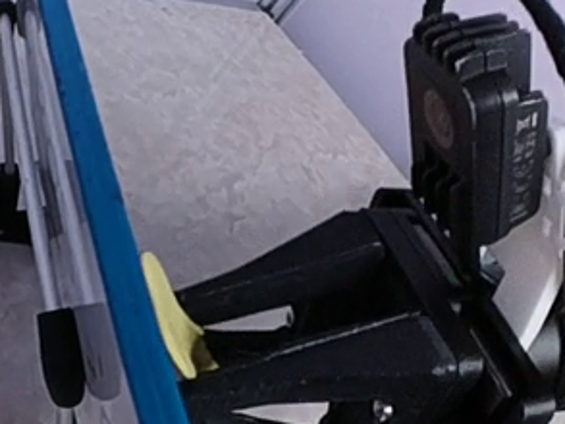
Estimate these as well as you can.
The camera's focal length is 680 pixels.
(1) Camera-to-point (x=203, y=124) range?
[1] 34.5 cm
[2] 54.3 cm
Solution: [2]
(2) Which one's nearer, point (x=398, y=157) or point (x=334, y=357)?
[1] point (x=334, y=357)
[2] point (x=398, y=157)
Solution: [1]
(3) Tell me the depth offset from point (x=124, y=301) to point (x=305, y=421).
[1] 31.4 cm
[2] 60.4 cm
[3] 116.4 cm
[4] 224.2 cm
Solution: [1]
